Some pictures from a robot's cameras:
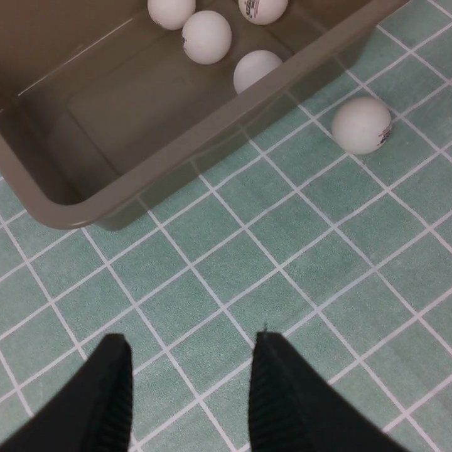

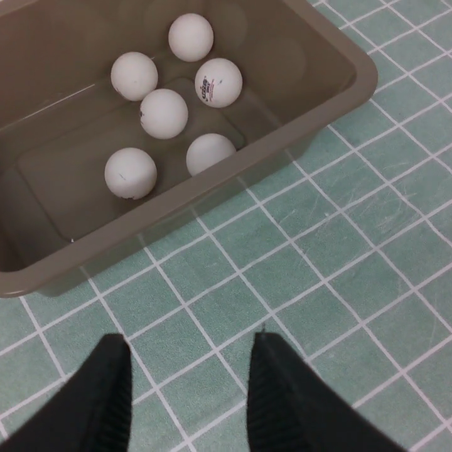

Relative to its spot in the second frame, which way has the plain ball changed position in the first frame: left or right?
right
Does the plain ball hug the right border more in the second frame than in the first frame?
no
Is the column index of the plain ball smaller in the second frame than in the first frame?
yes
